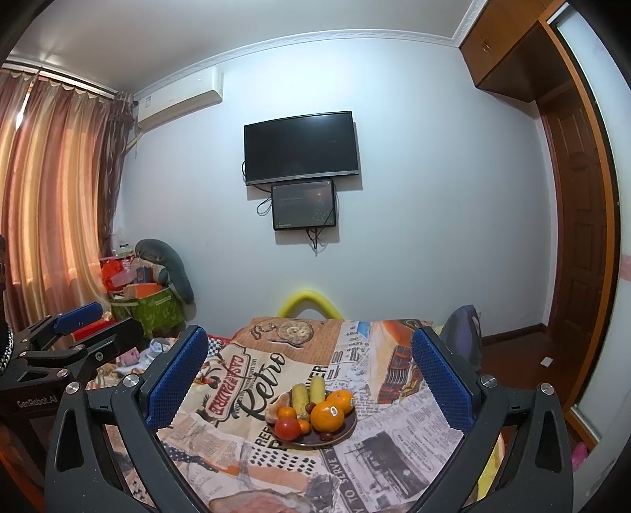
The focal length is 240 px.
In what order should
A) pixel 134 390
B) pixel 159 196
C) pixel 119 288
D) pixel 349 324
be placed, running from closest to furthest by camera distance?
pixel 134 390
pixel 349 324
pixel 119 288
pixel 159 196

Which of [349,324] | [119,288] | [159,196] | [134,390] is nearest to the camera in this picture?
[134,390]

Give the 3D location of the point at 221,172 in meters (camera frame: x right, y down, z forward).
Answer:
(-0.631, -0.641, 1.599)

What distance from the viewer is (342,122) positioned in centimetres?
137.1

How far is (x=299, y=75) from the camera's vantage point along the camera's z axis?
4.620 ft

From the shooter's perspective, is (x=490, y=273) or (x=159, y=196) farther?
(x=159, y=196)

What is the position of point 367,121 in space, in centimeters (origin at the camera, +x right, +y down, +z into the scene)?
(39.5, -93.2, 140.6)

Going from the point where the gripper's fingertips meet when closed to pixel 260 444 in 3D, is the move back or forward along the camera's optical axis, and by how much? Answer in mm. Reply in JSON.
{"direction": "forward", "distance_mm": 251}

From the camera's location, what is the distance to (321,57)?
4.459 feet

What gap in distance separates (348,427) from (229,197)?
1.57 meters

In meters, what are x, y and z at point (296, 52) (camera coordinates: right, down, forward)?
(-0.091, -1.615, 1.374)

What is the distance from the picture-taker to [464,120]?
1.28 meters

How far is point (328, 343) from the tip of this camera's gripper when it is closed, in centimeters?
69.6

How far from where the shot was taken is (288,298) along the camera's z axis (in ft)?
5.41

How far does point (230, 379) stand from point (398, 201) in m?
1.37

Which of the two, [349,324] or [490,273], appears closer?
[349,324]

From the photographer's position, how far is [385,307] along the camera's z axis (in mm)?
1571

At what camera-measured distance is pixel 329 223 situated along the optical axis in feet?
4.81

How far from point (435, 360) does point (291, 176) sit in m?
1.50

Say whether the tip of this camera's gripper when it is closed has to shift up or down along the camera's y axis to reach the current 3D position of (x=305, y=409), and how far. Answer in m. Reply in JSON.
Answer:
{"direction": "down", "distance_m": 0.274}

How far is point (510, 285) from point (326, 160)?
65.77 inches

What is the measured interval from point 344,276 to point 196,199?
3.993 ft

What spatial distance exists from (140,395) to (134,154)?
249.5cm

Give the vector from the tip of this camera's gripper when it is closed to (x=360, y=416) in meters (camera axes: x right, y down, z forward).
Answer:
(0.113, 0.305, 0.320)

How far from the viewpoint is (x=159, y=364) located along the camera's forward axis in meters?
0.08

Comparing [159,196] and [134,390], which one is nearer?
[134,390]

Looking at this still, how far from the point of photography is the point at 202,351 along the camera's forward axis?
10.7 centimetres
